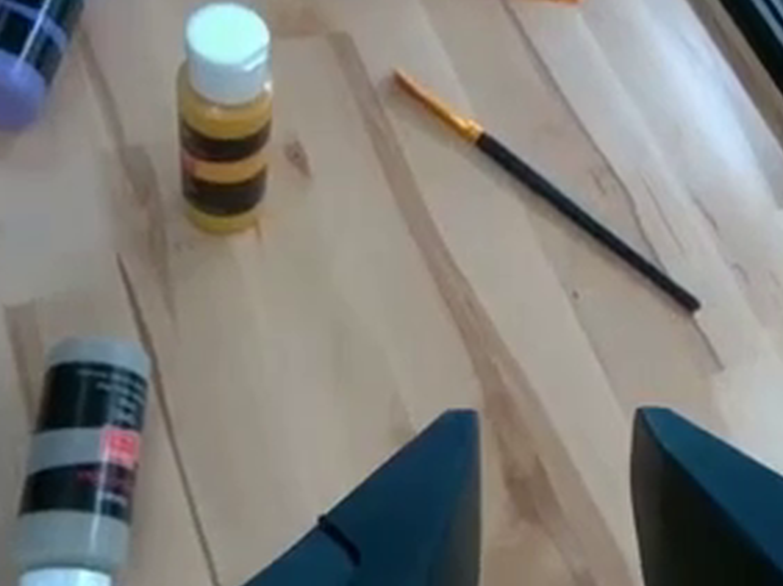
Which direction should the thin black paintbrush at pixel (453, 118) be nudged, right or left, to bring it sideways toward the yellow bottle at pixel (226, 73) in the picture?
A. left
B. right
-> A. left
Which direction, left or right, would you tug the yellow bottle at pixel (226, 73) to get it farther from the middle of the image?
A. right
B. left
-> B. left
